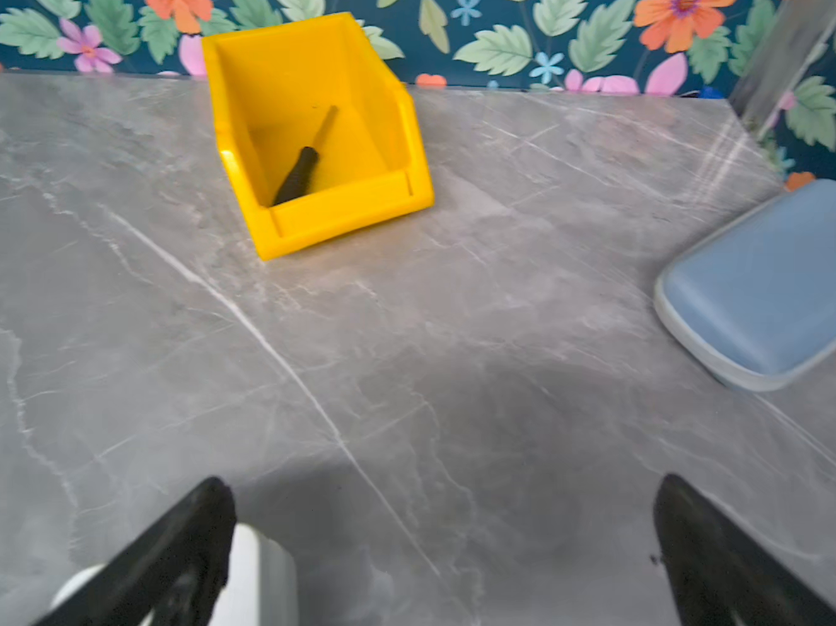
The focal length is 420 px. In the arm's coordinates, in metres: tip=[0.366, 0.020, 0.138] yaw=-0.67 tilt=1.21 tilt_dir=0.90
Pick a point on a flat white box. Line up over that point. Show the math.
Flat white box: at (256, 577)
Where the gripper would land: (427, 581)
Offset right in the image ≈ -0.056 m
Offset up in the image ≈ -0.005 m
Image right, in the arm's axes = (cos(yaw), sin(yaw)) = (cos(-0.67), sin(-0.67)) = (0.784, -0.621)
Image up, in the arm's axes = (-sin(yaw), cos(yaw)) = (0.621, 0.784)
Move = offset right × image right + offset up × image up = -0.056 × (0.784, -0.621) + (-0.005) × (0.621, 0.784) = (-0.047, 0.031) m
Goal = tip + move = (0.366, 0.020) + (-0.047, 0.031) = (0.319, 0.051) m
Distance to move = √((-0.047)² + 0.031²) = 0.056 m
Lined up already (within 0.02 m)? 0.056 ≥ 0.02, so no
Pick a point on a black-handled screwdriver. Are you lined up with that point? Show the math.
Black-handled screwdriver: at (304, 170)
Where the gripper would land: (427, 581)
Offset right in the image ≈ -0.093 m
Offset up in the image ≈ 0.239 m
Image right, in the arm's axes = (cos(yaw), sin(yaw)) = (cos(-0.67), sin(-0.67)) = (0.784, -0.621)
Image up, in the arm's axes = (-sin(yaw), cos(yaw)) = (0.621, 0.784)
Move = offset right × image right + offset up × image up = -0.093 × (0.784, -0.621) + 0.239 × (0.621, 0.784) = (0.076, 0.245) m
Goal = tip + move = (0.366, 0.020) + (0.076, 0.245) = (0.442, 0.265) m
Distance to move = √(0.076² + 0.245²) = 0.257 m
Lined up (within 0.02 m)? 0.257 ≥ 0.02, so no
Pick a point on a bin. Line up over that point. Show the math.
Bin: at (304, 60)
Where the gripper would land: (427, 581)
Offset right in the image ≈ -0.099 m
Offset up in the image ≈ 0.323 m
Image right, in the arm's axes = (cos(yaw), sin(yaw)) = (cos(-0.67), sin(-0.67)) = (0.784, -0.621)
Image up, in the arm's axes = (-sin(yaw), cos(yaw)) = (0.621, 0.784)
Move = offset right × image right + offset up × image up = -0.099 × (0.784, -0.621) + 0.323 × (0.621, 0.784) = (0.123, 0.315) m
Goal = tip + move = (0.366, 0.020) + (0.123, 0.315) = (0.489, 0.335) m
Distance to move = √(0.123² + 0.315²) = 0.338 m
Lined up already (within 0.02 m)? 0.338 ≥ 0.02, so no
